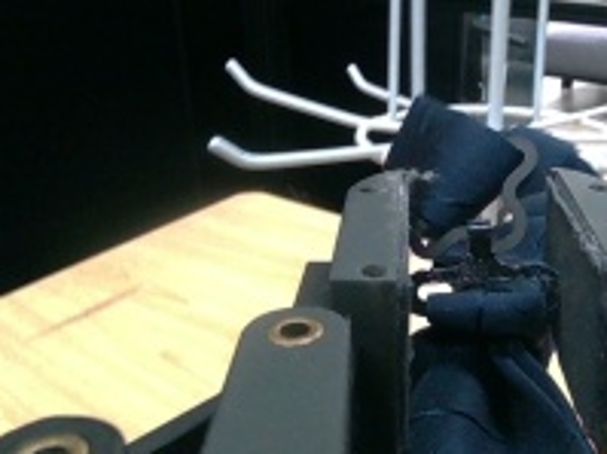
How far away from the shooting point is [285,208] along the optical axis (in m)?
0.69

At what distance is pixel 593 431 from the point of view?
0.08m

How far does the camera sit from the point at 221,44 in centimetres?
152.4

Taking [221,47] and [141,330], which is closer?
[141,330]

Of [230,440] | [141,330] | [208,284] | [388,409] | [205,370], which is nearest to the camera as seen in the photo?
[230,440]

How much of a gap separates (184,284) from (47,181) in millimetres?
882

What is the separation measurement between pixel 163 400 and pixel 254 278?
5.95 inches

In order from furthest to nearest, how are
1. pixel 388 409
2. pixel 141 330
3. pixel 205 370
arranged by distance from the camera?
pixel 141 330
pixel 205 370
pixel 388 409

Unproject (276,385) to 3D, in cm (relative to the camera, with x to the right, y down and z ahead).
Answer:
(-0.2, 1.5, 6.6)

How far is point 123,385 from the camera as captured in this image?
1.476 feet

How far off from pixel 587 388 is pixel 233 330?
428 millimetres

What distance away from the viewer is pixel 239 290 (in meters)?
0.55

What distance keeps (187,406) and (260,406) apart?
37.9cm

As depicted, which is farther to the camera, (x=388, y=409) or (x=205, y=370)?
(x=205, y=370)

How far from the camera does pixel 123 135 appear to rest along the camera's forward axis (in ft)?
4.69

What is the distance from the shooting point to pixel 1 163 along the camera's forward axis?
126.9 cm

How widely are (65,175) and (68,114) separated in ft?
0.39

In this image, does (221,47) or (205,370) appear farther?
(221,47)

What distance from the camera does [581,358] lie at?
3.22 inches

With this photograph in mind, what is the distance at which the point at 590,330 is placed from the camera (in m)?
0.08

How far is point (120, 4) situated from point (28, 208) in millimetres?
423

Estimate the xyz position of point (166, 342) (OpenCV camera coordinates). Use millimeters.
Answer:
(-92, 80, 487)

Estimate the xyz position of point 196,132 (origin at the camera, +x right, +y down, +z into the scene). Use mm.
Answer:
(-233, -215, 1555)
